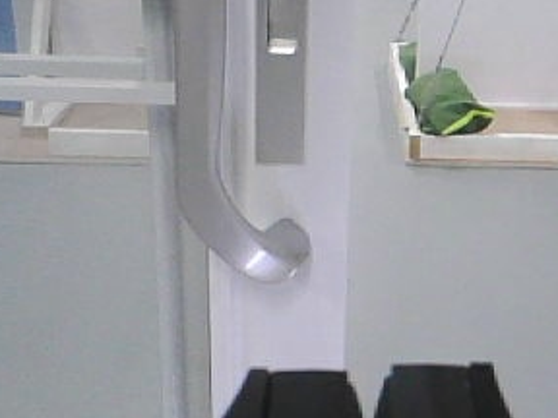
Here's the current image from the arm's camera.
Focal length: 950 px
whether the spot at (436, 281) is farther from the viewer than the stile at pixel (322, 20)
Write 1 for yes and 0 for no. 1
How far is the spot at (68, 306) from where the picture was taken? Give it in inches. 22.9
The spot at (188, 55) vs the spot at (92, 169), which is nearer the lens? spot at (188, 55)
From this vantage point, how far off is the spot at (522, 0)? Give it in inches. 118.1
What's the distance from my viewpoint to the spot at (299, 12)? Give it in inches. 19.0
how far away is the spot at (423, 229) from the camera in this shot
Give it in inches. 90.5
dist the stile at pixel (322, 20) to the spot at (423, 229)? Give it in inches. 72.8
